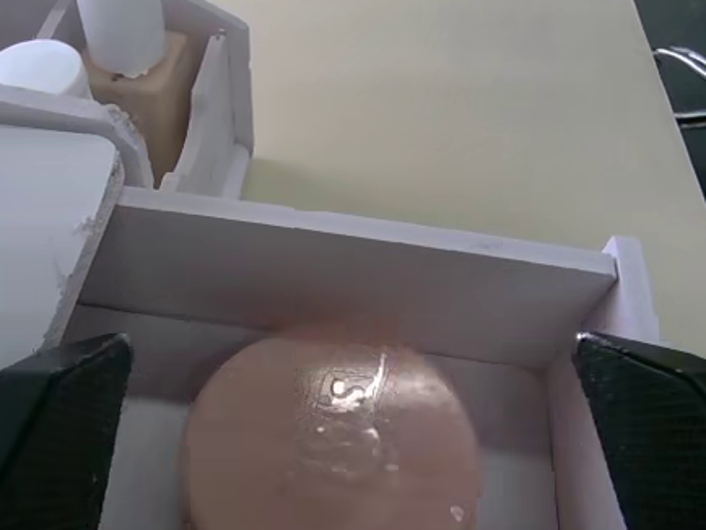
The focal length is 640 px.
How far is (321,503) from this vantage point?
112 mm

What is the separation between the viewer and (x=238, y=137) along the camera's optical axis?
0.26 m

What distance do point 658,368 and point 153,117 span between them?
0.552 ft

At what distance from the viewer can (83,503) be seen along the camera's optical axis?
2.92 inches

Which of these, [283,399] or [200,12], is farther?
[200,12]

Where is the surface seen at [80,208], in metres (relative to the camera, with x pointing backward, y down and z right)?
(-0.110, -0.010, -0.049)

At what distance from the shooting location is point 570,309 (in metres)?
0.13

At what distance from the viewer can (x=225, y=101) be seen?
23.2 centimetres

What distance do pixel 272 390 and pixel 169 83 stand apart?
0.12m

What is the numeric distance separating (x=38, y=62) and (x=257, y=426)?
9.5 cm

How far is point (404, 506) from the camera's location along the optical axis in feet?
0.37

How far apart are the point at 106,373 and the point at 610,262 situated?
9.2 cm

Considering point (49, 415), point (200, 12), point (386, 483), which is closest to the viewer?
point (49, 415)

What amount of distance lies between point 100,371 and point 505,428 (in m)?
0.09

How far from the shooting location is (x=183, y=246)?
12.2 centimetres

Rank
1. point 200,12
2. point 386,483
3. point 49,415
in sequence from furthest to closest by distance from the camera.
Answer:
1. point 200,12
2. point 386,483
3. point 49,415

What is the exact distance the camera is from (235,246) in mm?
121

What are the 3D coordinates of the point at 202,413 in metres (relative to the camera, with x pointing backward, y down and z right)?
(-0.120, 0.029, -0.029)

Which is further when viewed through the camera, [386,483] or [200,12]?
[200,12]

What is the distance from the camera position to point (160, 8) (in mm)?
191

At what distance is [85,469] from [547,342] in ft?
0.32

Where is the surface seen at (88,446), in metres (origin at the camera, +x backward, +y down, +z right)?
(-0.077, 0.023, -0.033)
